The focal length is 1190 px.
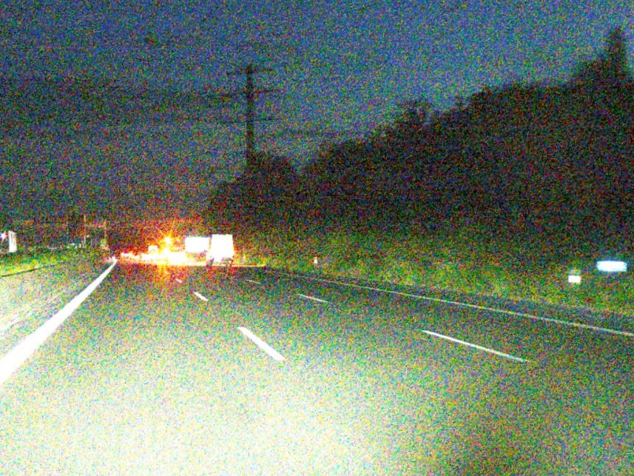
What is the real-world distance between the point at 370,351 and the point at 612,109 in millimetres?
36461

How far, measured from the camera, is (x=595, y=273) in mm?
35443

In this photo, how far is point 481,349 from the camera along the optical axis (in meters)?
18.8

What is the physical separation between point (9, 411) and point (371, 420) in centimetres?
332

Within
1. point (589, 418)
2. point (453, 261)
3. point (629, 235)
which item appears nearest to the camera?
point (589, 418)

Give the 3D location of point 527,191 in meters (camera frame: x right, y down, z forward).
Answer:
(8.82, -1.86, 51.82)

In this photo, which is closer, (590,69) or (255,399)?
(255,399)

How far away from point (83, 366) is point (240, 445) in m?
6.27

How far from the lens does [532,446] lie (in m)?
9.62

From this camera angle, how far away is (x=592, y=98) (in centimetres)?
5661

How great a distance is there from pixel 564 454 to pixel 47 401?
16.6 feet

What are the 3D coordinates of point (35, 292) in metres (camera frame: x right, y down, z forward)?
(-7.74, 1.44, 32.35)

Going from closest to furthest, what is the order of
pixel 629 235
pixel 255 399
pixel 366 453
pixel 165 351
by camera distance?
pixel 366 453
pixel 255 399
pixel 165 351
pixel 629 235

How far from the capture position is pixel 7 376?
45.0 ft

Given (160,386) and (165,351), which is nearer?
(160,386)

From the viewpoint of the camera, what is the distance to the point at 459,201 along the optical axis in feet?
220

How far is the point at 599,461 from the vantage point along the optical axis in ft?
29.7

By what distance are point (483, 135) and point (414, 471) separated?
193 ft

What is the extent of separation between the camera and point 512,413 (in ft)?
37.9

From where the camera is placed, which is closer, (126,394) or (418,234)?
(126,394)

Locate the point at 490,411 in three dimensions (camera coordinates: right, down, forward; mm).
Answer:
(1630, 1570, 11646)

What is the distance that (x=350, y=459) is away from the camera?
8770mm

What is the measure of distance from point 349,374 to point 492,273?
100ft
